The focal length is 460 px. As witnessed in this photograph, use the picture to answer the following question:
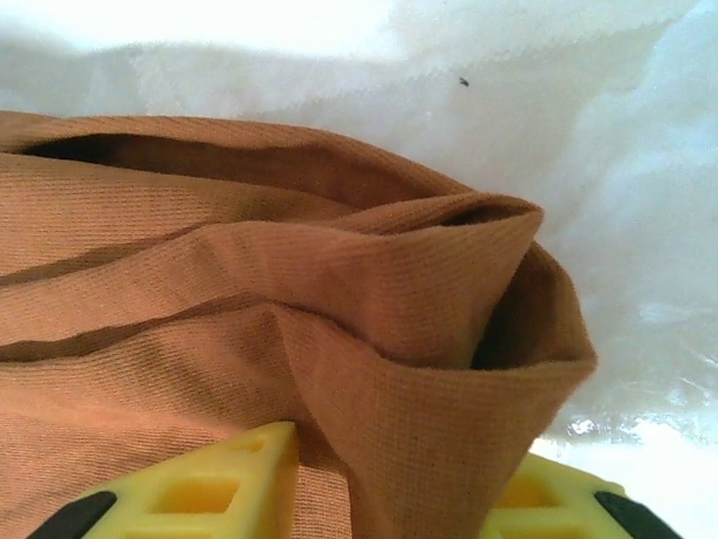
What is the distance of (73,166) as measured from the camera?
0.276ft

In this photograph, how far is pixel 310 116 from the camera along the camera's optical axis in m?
0.10

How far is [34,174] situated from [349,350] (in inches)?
2.62

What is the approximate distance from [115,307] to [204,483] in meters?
0.04

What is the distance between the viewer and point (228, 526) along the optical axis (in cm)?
5.7

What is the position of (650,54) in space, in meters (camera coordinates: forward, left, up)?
(0.077, -0.049, 0.036)

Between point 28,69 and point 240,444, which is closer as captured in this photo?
point 240,444

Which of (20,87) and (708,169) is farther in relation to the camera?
(20,87)

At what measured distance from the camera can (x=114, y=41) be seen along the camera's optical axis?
10.2 centimetres

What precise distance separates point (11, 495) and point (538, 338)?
0.14 meters

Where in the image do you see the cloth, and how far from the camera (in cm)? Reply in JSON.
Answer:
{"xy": [446, 323], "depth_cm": 6.3}

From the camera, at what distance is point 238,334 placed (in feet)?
0.30

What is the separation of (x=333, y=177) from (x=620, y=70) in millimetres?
53

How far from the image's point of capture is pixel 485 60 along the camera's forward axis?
0.08 meters

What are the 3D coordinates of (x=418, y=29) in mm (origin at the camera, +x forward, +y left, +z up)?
(85, -11, 44)

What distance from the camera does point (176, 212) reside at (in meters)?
0.08

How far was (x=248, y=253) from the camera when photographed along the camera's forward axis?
0.08m

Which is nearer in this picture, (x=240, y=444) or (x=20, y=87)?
(x=240, y=444)
